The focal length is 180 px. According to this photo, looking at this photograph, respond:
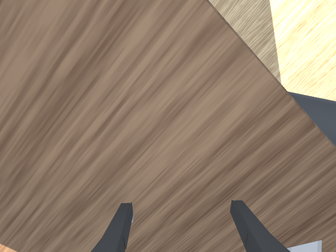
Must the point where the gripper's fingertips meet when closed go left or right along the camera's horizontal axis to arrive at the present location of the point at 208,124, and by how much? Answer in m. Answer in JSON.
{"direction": "right", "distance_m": 0.019}

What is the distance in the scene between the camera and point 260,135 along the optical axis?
13.6 centimetres

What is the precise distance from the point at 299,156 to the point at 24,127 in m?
0.21

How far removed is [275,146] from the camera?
0.14m

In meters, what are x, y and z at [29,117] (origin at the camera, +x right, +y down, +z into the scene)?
(-0.094, -0.006, 0.122)

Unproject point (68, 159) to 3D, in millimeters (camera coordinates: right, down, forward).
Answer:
(-74, 25, 134)

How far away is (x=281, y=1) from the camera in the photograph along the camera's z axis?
2.778ft

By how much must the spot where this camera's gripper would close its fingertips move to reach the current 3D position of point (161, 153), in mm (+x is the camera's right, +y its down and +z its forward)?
(-15, -39, 5)

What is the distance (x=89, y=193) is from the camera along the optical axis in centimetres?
14.4

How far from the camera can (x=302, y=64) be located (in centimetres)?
94.6

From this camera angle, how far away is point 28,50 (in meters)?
0.11

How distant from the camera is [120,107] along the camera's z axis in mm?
123

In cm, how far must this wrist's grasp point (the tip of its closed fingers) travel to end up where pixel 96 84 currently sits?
10.4

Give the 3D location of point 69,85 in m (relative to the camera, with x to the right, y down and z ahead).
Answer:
(-0.064, -0.026, 0.117)

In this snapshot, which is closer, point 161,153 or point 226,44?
point 226,44

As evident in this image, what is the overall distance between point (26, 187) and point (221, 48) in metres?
0.17

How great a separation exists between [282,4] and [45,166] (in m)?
1.13

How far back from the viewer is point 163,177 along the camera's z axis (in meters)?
0.14

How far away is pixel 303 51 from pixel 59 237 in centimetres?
120.4

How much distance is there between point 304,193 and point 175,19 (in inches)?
6.85

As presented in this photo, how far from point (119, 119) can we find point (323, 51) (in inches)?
48.17

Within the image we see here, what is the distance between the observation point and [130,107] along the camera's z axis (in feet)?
0.41
